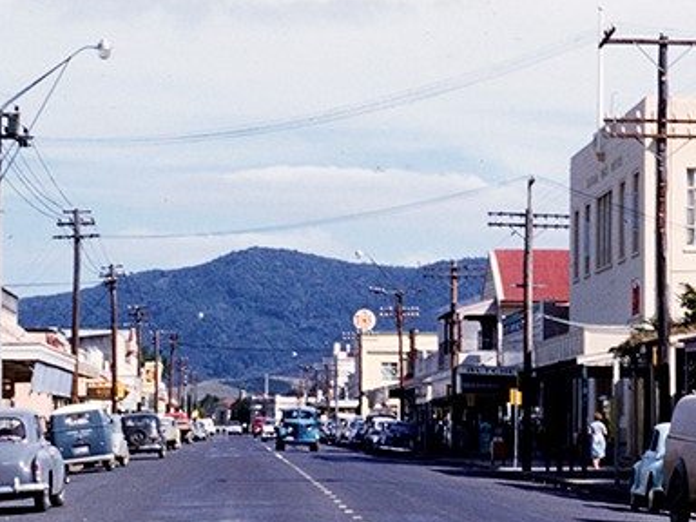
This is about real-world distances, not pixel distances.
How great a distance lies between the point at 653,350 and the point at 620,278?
63.4 ft

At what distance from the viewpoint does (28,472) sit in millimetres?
34571

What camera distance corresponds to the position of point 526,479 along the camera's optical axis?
5881cm

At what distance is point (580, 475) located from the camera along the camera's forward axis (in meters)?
58.1

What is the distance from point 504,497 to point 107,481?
12810mm

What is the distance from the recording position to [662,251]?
144 ft

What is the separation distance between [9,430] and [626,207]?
129 feet

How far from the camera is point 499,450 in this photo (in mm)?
74331

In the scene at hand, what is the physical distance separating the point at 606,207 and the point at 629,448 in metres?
14.5

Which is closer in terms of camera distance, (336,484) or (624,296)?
(336,484)

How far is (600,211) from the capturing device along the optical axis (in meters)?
77.6

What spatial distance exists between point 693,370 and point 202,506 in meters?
24.4

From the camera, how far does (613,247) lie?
244 feet

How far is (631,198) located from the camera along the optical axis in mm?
70434

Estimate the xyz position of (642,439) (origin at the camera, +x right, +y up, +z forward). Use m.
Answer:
(8.91, -5.40, 62.01)

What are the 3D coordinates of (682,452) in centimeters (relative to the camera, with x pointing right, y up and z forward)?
(510, -292, 3128)

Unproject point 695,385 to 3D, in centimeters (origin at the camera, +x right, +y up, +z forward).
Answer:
(968, -346, 5714)

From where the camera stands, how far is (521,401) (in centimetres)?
6911

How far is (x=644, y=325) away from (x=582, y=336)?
563cm
